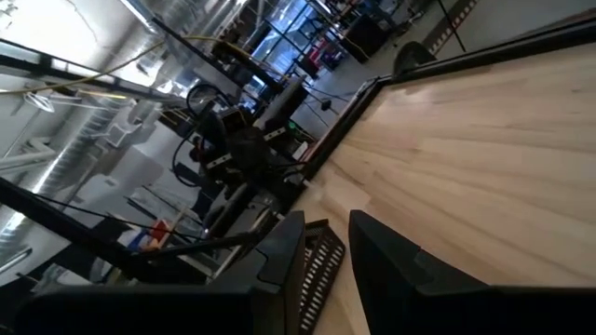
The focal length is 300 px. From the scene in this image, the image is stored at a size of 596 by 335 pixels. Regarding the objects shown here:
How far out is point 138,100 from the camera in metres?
4.093

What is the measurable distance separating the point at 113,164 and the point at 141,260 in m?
4.190

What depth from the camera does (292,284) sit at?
0.074 m

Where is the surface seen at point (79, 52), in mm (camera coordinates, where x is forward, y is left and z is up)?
(3070, 2242, 1191)

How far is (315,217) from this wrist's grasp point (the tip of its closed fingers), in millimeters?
489

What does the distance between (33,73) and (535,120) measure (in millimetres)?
2673

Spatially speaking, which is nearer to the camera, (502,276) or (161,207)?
(502,276)

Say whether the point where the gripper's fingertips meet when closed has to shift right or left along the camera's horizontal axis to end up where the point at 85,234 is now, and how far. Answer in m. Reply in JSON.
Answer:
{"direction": "left", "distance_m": 0.502}

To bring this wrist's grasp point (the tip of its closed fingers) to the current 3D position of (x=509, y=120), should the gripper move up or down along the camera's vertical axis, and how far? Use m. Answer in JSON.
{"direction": "up", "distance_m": 0.072}

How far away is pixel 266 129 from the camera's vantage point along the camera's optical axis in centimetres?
63.2

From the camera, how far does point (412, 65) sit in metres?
0.683

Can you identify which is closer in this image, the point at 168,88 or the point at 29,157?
the point at 29,157

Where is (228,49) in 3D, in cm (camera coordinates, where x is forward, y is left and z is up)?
(142.1, 33.2, 56.0)

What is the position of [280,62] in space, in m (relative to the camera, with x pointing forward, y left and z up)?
(4.641, 0.287, 1.626)

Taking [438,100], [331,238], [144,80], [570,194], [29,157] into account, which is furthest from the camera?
[144,80]

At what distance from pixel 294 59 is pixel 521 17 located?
3.128 meters

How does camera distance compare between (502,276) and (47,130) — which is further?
(47,130)

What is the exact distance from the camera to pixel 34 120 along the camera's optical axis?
329.2 cm

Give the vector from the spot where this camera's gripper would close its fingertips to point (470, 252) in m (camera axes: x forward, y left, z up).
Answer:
(0.156, -0.139, -0.054)

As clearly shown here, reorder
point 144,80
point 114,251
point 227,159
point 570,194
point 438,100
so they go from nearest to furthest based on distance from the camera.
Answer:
point 570,194 → point 438,100 → point 227,159 → point 114,251 → point 144,80

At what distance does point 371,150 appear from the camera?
582mm

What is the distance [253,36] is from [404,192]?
4661mm

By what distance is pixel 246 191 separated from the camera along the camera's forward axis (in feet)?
3.869

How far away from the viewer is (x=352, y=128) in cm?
75.9

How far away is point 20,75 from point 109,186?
2561mm

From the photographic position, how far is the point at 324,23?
462.5 cm

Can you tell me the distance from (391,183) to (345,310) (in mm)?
190
